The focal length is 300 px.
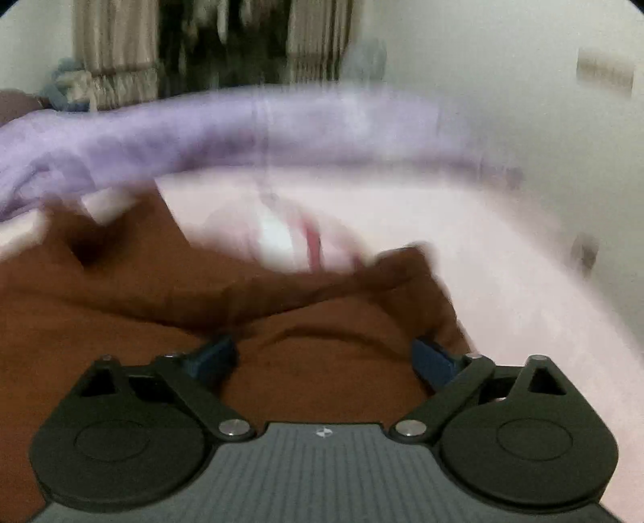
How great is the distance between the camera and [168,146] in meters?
0.40

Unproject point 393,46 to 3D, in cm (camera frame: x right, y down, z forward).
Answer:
(48.5, -157.2, 164.9)

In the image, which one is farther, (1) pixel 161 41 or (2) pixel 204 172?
(1) pixel 161 41

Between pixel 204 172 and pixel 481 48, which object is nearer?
pixel 204 172

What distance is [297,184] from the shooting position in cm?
39.7

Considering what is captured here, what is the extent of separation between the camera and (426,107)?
679mm

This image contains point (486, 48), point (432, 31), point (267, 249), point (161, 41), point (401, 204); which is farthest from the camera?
point (161, 41)

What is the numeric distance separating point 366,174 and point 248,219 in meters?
0.21

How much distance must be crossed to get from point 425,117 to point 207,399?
0.76 meters

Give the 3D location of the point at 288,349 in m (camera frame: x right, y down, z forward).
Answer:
(-0.015, 0.034, 0.128)

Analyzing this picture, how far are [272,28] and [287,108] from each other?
2.63m

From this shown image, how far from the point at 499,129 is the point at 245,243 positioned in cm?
127.5

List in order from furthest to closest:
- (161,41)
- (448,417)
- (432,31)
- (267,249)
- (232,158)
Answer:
(161,41)
(432,31)
(232,158)
(267,249)
(448,417)

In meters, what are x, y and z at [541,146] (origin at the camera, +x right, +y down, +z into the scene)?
(0.825, -0.470, 0.852)

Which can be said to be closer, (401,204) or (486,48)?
(401,204)

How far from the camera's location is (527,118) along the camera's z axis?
87.7 centimetres

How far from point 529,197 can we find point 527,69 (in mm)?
838

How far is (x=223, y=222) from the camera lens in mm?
306

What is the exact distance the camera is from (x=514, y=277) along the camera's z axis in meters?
0.25

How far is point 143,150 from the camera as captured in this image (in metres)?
0.40

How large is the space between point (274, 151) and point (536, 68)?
3.690 feet

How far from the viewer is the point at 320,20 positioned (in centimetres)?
170.6

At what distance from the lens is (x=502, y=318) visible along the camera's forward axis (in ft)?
0.67
